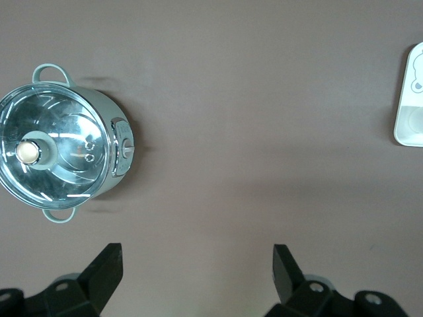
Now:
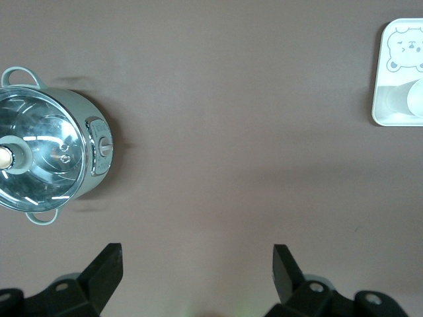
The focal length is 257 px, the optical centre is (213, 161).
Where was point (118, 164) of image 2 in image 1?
[136, 166]
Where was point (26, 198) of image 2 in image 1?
[44, 194]
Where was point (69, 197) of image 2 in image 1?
[89, 196]
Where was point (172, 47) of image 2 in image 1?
[199, 55]
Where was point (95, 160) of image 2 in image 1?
[117, 161]
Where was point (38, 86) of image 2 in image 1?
[67, 84]
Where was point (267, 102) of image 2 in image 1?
[290, 114]
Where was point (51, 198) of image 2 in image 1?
[69, 196]
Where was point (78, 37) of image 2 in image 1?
[108, 39]
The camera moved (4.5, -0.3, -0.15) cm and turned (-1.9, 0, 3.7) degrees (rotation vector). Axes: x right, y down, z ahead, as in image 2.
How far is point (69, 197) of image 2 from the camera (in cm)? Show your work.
In image 1: (89, 196)
Lens distortion: small
Corrected for the turn = (89, 196) rotated by (1.9, 0, -3.7) degrees = (92, 195)
Disparity in x = 92 - 69 = 23 px
Pixels from centre = 92 - 213 = -121 px
Depth = (focal length * move right - pixels from centre * move ahead) / disparity = (257 * 4.5 - (-121) * (-0.15)) / 23 = (1156.5 - 18.15) / 23 = 1138.35 / 23 = 49.5 cm
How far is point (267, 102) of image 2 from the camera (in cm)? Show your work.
In image 1: (290, 114)
Lens distortion: small
Corrected for the turn = (290, 114) rotated by (1.9, 0, -3.7) degrees = (287, 100)
Disparity in x = 287 - 267 = 20 px
Pixels from centre = 287 - 213 = 74 px
Depth = (focal length * move right - pixels from centre * move ahead) / disparity = (257 * 4.5 - 74 * (-0.15)) / 20 = (1156.5 - (-11.1)) / 20 = 1167.6 / 20 = 58.4 cm
